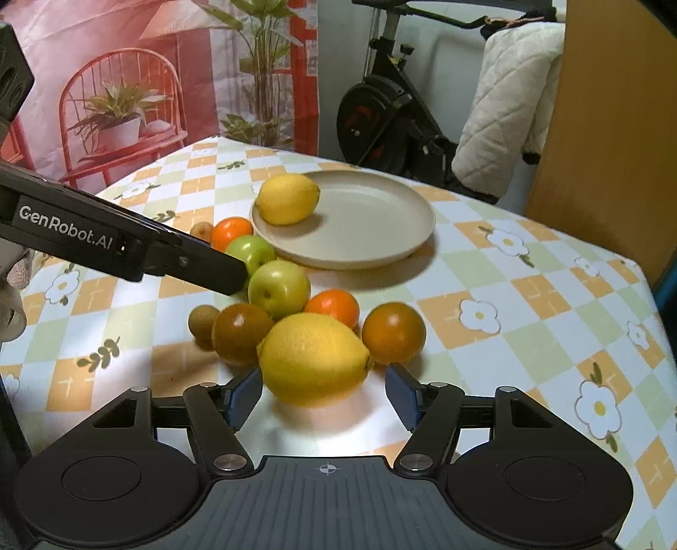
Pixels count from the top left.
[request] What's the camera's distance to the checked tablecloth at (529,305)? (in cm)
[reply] Seen from the camera, the checked tablecloth at (529,305) lies at a depth of 25.5 cm.
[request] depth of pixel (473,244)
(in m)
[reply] In this image, the depth of pixel (473,244) is roughly 0.323 m.
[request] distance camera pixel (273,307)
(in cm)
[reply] The camera sees pixel (273,307) at a depth of 22.1 cm.
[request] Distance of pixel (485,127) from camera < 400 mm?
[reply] no
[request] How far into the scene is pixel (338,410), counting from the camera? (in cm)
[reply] The camera is separated from pixel (338,410) by 19.3 cm.
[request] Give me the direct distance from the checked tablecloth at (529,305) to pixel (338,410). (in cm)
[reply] The checked tablecloth at (529,305) and pixel (338,410) are 20.5 cm apart.
